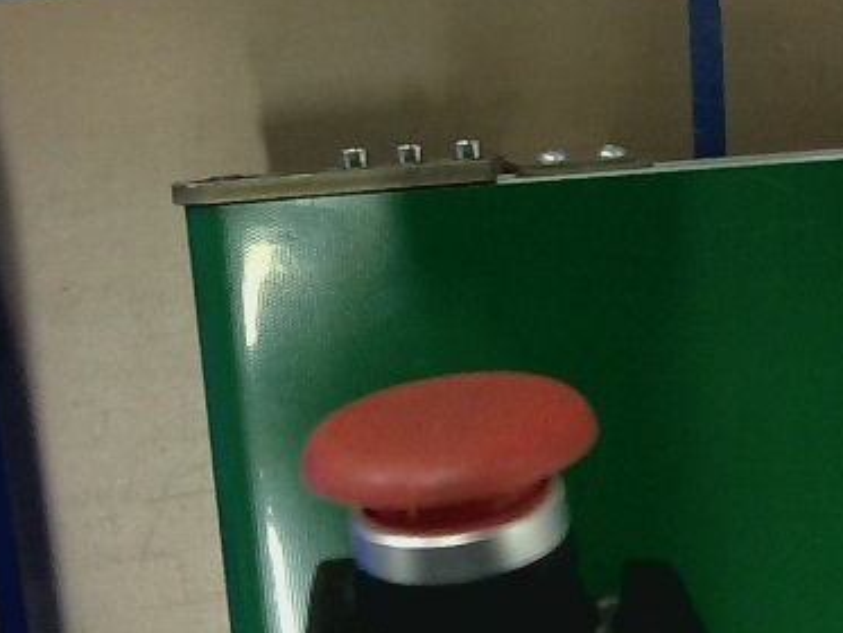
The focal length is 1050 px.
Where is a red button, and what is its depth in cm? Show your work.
Position in the image: (453, 451)
Edges: (306, 475), (596, 427)
Size in pixels = √((596 − 306)² + (475 − 427)²) = 294 px
Actual size ≈ 4.3 cm
Distance from the camera = focal length × actual size / size in pixels = 1050 × 4.3 / 294 = 15.4 cm
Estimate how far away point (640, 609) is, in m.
0.14
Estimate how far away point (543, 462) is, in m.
0.15
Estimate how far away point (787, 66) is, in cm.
32.4
